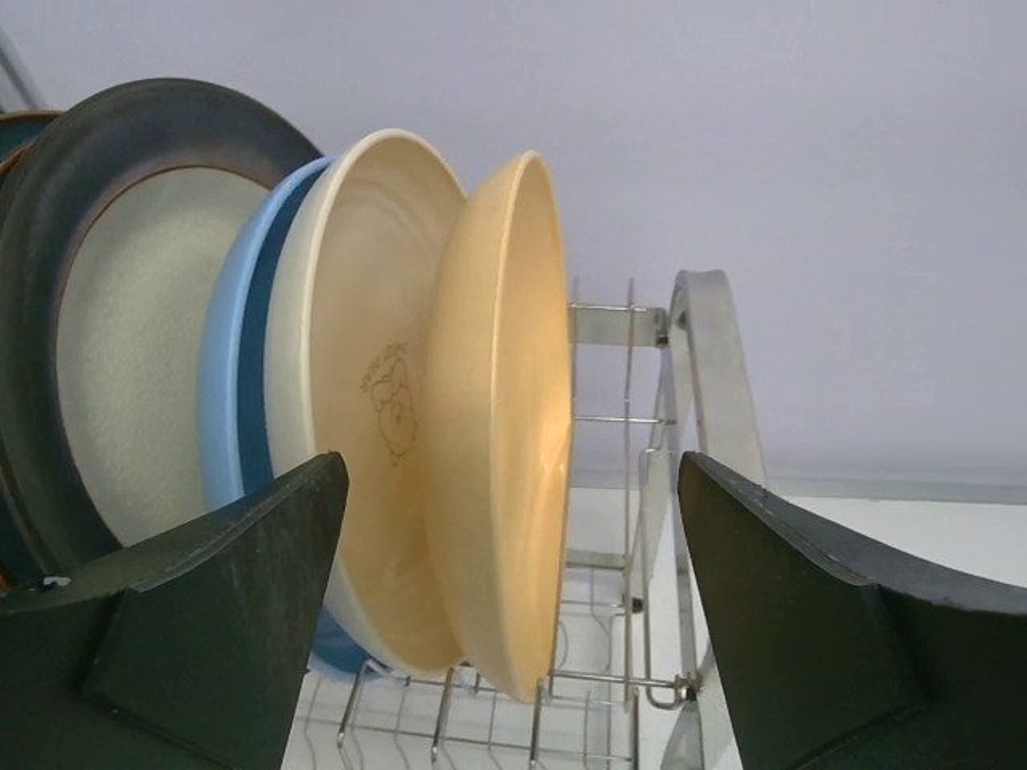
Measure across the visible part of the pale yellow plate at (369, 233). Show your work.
Physical span ≈ 14.6 cm
Edge pixels: (361, 645), (366, 138)
Span in pixels = √((366 − 361)² + (645 − 138)²) = 507 px
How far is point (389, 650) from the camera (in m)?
0.180
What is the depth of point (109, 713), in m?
0.066
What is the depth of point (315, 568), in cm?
12.8
